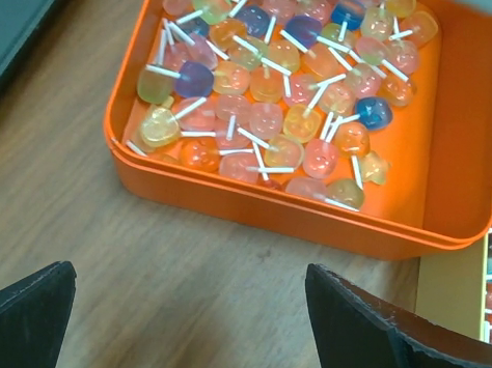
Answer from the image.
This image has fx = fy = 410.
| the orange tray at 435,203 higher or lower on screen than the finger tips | Higher |
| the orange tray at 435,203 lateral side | Right |
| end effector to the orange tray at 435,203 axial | 0.073 meters |
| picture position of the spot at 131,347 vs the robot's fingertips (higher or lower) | Lower |
